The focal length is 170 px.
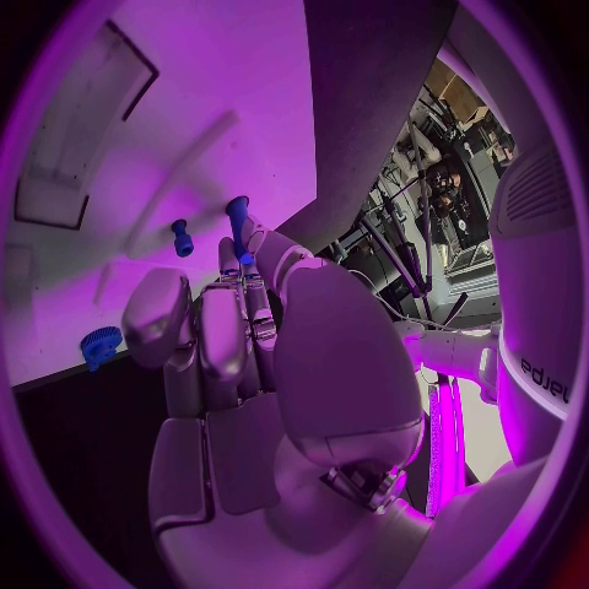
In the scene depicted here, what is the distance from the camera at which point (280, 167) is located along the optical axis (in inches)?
5.09

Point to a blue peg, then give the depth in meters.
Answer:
[236, 226], 0.122 meters

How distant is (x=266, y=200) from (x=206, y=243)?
71 millimetres

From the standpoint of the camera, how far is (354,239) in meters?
1.211

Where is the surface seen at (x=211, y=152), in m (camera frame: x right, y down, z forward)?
(-0.046, -0.067, 0.078)

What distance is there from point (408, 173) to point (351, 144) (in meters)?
2.480

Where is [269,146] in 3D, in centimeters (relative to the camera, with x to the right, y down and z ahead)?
(-1.5, -8.7, 10.2)

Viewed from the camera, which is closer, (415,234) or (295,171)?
(295,171)

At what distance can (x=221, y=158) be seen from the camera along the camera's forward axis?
8.6cm

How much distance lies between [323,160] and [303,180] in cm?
2.9

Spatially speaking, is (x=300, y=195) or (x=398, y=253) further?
(x=398, y=253)

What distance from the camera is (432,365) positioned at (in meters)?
0.319

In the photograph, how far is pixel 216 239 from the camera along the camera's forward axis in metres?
0.157

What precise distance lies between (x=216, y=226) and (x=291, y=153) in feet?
0.276

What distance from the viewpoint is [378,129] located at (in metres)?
0.143

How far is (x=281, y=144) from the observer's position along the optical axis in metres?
0.106

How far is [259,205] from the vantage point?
0.518 feet

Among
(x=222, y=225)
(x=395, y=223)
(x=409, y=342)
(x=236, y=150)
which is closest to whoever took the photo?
(x=236, y=150)
